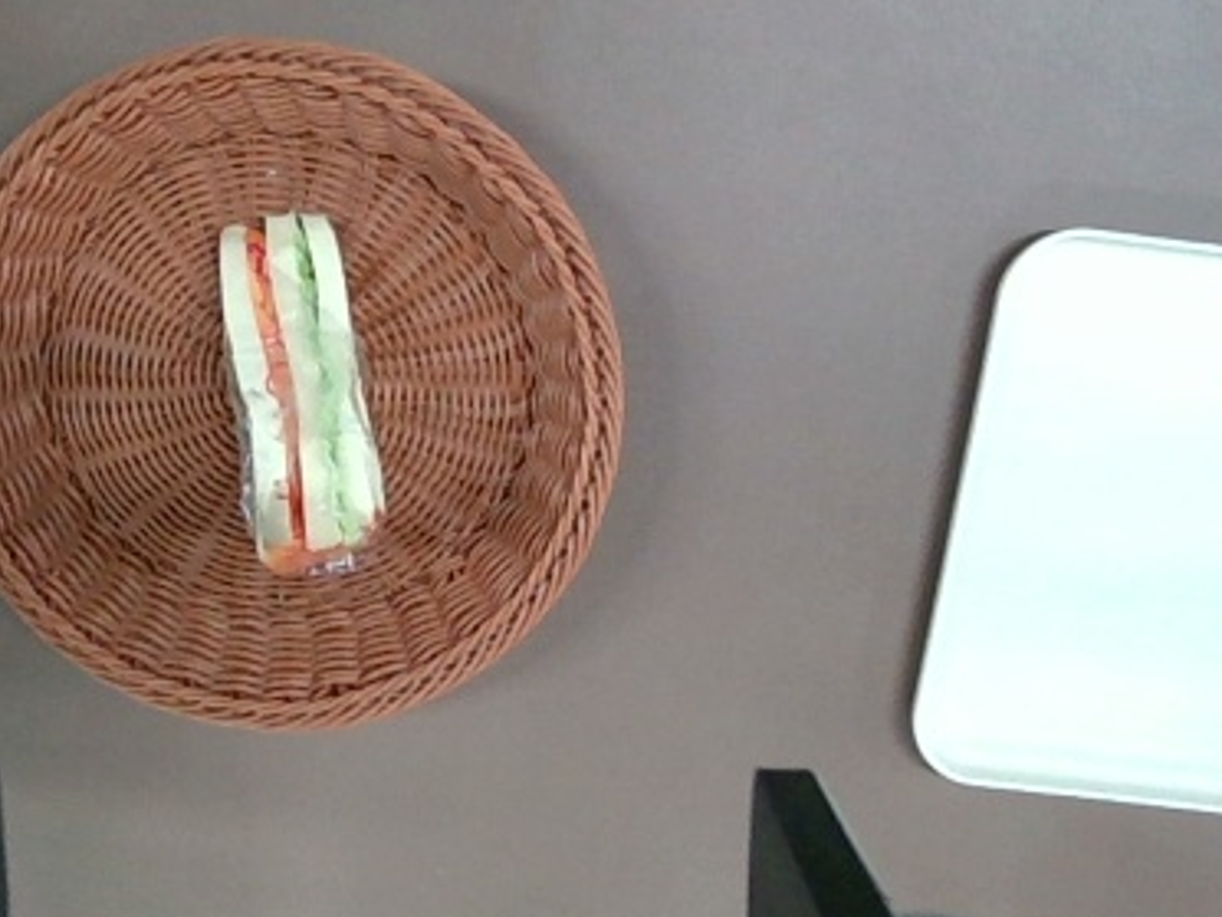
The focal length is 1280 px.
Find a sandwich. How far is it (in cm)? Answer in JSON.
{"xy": [316, 484], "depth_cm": 47.0}
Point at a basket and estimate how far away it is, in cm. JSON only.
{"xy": [83, 428], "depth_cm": 57.6}
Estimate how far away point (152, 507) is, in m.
0.58
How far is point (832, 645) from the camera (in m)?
0.60
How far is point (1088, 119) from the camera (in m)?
0.55
